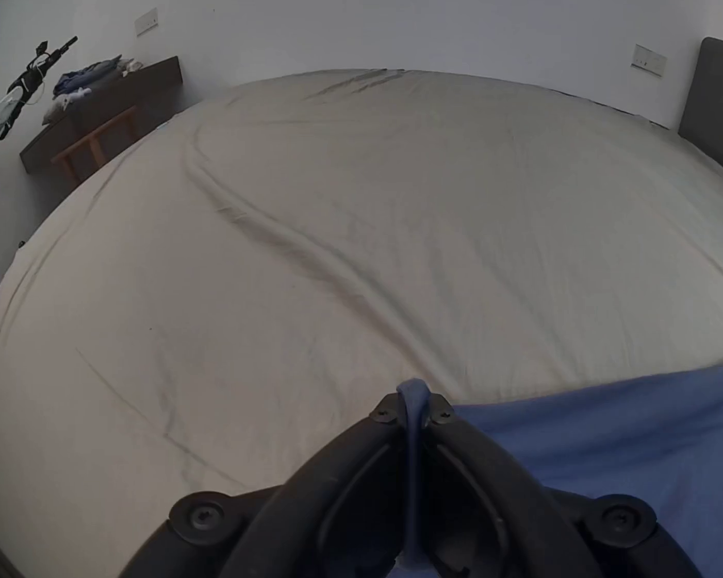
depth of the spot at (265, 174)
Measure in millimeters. 359 mm.
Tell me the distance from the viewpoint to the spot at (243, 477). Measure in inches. 5.4 in.
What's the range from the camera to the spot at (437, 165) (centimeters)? 33.4 cm.
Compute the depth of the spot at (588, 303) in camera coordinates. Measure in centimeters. 18.1 cm.
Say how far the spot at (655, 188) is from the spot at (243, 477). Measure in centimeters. 62.0 cm.
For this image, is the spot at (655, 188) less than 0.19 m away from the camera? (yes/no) No.
